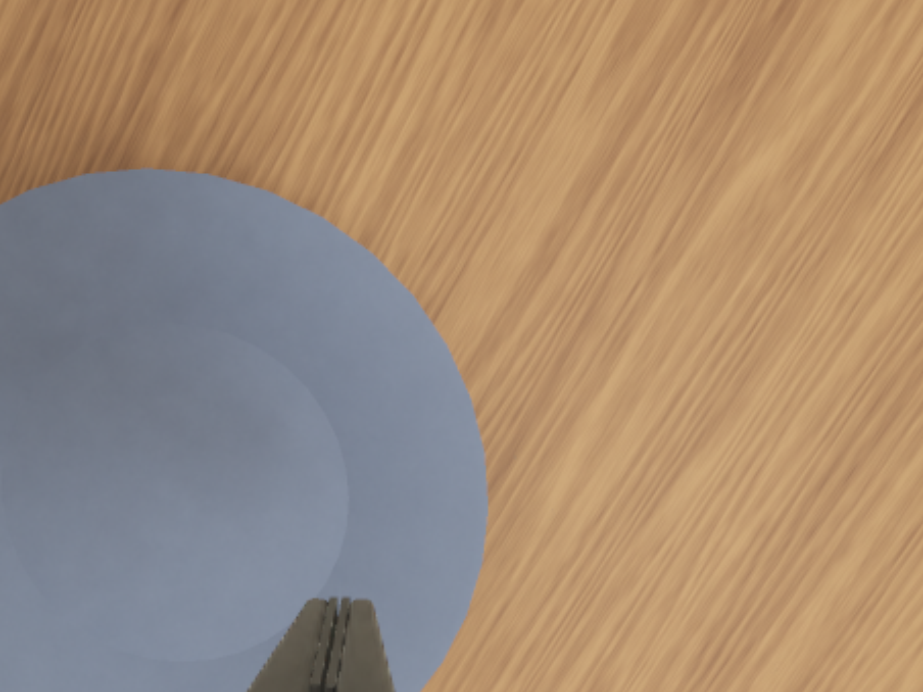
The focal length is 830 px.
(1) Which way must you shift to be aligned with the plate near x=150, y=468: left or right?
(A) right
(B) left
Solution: (B)
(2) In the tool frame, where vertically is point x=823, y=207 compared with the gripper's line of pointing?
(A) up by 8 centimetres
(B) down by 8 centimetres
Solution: (A)
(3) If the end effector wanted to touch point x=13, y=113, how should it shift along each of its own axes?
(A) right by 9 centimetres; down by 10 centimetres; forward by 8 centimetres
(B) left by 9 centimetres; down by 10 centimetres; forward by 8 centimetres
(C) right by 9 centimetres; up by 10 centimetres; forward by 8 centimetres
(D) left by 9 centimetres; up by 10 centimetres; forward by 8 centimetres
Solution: (D)
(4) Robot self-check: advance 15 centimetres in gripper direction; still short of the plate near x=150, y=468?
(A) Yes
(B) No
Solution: (B)
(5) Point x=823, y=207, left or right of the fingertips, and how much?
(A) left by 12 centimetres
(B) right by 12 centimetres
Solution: (B)
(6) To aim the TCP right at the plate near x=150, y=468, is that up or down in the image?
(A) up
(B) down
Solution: (A)
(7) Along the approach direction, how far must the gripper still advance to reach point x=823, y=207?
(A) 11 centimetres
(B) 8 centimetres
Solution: (B)
